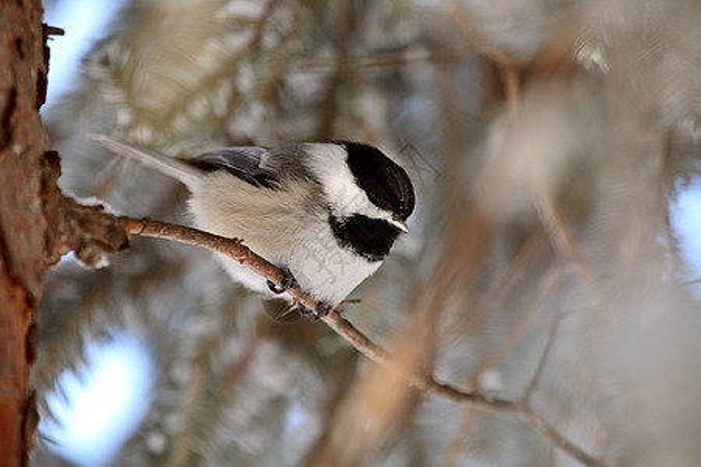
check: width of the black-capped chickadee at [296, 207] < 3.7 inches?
yes
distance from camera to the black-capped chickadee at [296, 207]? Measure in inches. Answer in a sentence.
The black-capped chickadee at [296, 207] sits about 12.9 inches away.
